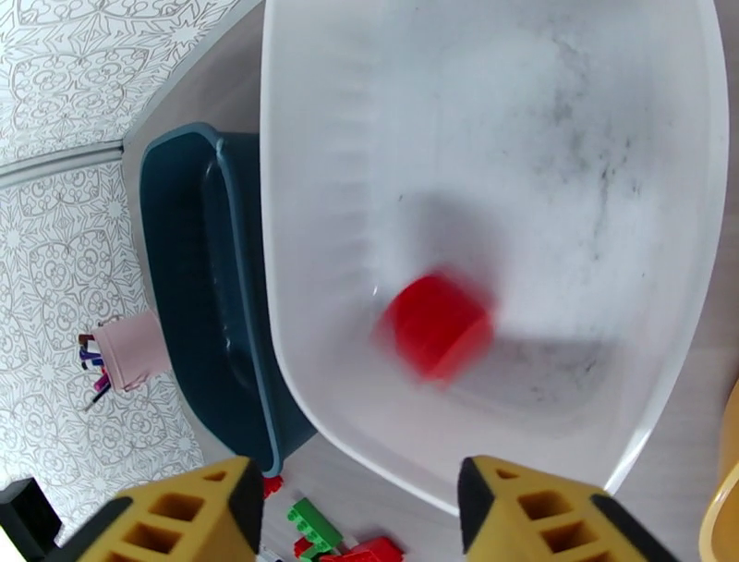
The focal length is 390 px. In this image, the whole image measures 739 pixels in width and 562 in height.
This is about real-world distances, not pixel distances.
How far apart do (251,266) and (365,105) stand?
97 mm

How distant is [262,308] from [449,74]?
0.146 metres

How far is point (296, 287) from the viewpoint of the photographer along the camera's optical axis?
0.177m

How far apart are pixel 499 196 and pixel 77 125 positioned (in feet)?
1.802

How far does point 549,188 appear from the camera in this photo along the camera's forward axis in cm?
14.0

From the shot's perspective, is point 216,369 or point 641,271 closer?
point 641,271

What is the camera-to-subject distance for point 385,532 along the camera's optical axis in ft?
0.960

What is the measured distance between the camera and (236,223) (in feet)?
0.582

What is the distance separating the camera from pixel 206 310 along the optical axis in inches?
13.09

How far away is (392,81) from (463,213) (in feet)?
0.238

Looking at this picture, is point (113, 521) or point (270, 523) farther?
point (270, 523)

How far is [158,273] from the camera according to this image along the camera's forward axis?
0.962 feet

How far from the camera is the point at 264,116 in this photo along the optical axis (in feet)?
0.471

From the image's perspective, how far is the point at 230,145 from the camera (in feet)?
0.573

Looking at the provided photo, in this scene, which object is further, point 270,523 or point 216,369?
point 270,523

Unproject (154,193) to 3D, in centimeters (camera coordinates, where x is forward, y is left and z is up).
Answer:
(27.7, 17.4, 7.4)

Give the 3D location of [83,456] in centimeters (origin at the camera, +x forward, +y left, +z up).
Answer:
(48.6, 50.4, -30.3)
